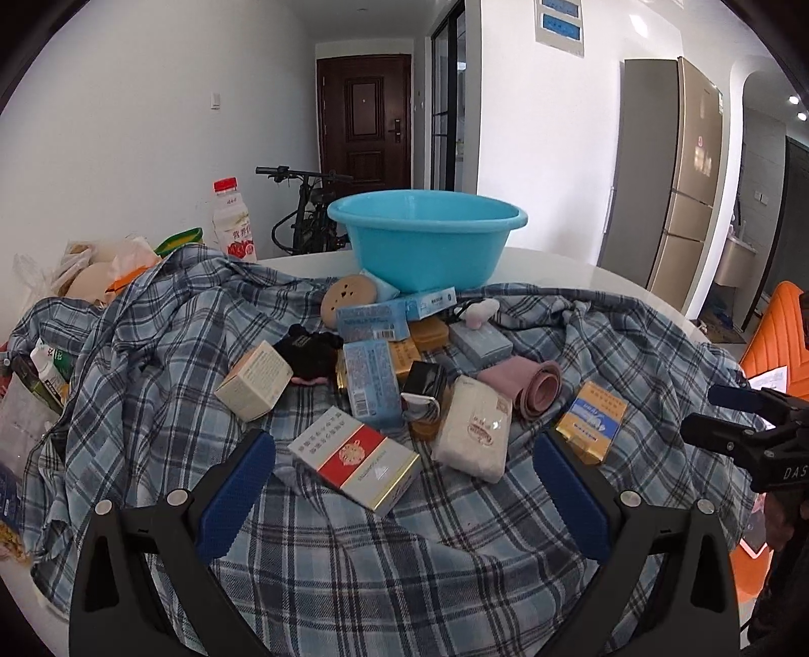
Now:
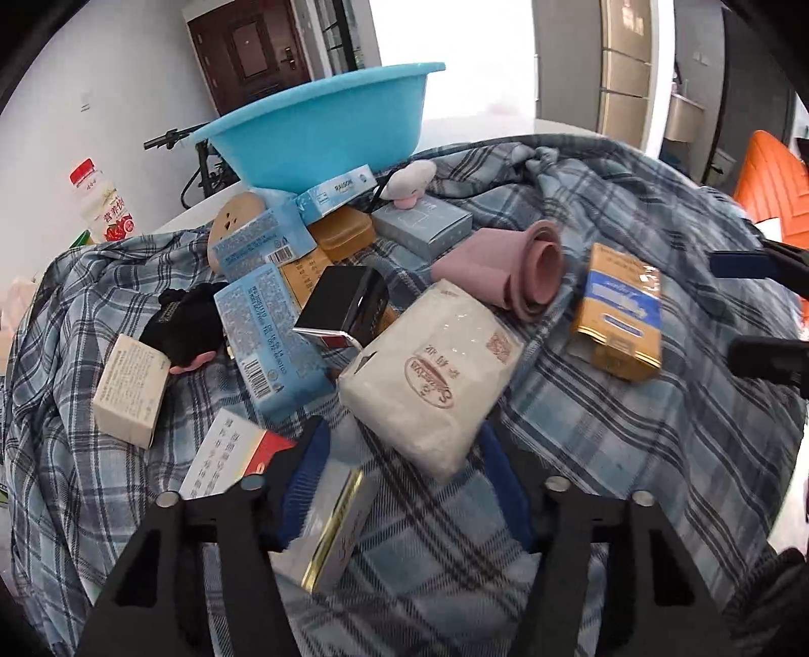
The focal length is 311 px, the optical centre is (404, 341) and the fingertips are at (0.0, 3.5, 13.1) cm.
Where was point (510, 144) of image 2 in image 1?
[554, 297]
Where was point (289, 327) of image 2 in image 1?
[389, 381]
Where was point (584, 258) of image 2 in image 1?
[576, 389]
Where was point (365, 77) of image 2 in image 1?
[465, 226]
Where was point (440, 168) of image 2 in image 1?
[502, 304]
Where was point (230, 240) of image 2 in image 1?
[353, 310]
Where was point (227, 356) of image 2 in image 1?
[334, 384]
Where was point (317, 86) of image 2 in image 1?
[429, 223]
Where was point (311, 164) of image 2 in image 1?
[414, 274]
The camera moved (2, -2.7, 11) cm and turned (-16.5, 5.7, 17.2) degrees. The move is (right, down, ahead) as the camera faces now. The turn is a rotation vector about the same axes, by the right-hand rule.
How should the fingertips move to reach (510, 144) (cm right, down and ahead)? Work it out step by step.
Same point in image 1: (554, 297)
Lens distortion: too large to triangulate
Depth ≈ 22.6 cm
Right of the camera ≈ 9.5 cm
Down from the camera ≈ -17.7 cm
From the fingertips = (right, down, depth) - fingertips = (9.5, -17.7, 22.6) - (0.0, 3.5, 13.1) = (9.5, -21.2, 9.5) cm
Between the fingers? no
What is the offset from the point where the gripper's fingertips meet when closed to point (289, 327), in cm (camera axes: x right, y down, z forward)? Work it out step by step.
Same point in image 1: (389, 381)
Lens distortion: too large to triangulate
Depth ≈ 15.3 cm
Right of the camera ≈ -5.9 cm
Down from the camera ≈ -0.8 cm
From the fingertips = (right, down, depth) - fingertips = (-5.9, -0.8, 15.3) - (0.0, 3.5, 13.1) = (-5.9, -4.3, 2.2) cm
Between the fingers? no
